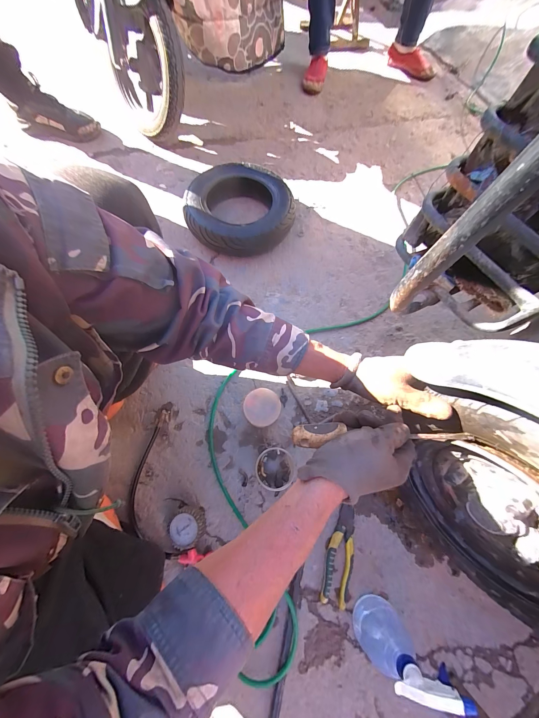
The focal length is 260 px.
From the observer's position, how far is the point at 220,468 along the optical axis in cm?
58.7

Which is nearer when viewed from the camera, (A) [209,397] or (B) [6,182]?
(B) [6,182]

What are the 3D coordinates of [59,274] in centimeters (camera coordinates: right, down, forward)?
(-16.6, -6.7, 20.6)

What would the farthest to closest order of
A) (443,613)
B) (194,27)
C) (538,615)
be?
(194,27), (443,613), (538,615)

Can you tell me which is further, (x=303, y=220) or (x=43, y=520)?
(x=303, y=220)

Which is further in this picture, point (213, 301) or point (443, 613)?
point (443, 613)

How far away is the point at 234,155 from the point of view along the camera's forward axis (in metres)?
0.948

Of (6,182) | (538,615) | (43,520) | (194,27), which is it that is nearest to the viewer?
(6,182)

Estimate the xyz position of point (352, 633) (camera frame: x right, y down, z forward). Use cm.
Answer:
(15.7, 52.1, 49.3)

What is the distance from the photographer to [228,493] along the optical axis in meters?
0.566

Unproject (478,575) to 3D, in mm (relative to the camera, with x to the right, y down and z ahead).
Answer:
(303, 313, 377)

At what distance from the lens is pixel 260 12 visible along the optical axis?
87.1 cm

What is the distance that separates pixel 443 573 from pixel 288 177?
117.7 centimetres

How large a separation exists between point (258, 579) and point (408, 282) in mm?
344

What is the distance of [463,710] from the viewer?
1.060 ft

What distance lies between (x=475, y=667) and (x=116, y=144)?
1675mm

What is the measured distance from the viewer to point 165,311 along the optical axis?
0.960 feet

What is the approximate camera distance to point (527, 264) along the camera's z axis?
32.8 centimetres

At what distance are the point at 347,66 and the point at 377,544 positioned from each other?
5.726 feet

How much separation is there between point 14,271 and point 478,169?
0.500 m

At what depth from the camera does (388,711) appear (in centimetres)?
45.8

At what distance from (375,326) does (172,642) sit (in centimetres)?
71.8

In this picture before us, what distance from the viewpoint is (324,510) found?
25.6cm
